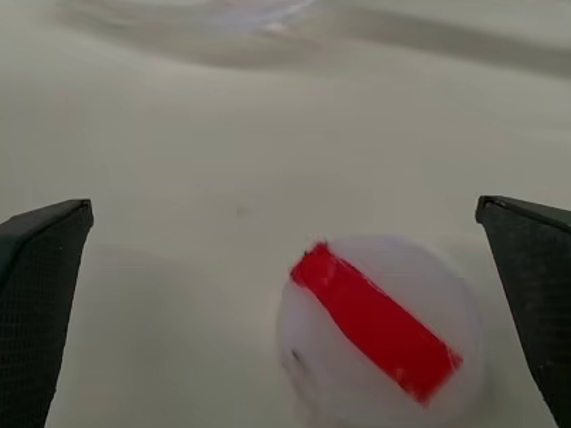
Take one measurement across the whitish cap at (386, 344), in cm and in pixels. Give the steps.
Real size ≈ 3.6 cm
Edge pixels: (281, 352), (480, 338)
Apparent size = √((480 - 281)² + (352 - 338)²) = 199 px
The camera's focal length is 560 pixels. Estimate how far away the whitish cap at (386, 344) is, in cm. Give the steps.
Depth = focal length · real size / apparent size = 560 · 3.6 / 199 = 10.1 cm
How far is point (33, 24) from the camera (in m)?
0.18
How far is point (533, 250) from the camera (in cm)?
8.5
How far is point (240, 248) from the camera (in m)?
0.12
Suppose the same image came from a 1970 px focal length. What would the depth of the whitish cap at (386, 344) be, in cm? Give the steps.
Depth = focal length · real size / apparent size = 1970 · 3.6 / 199 = 35.6 cm
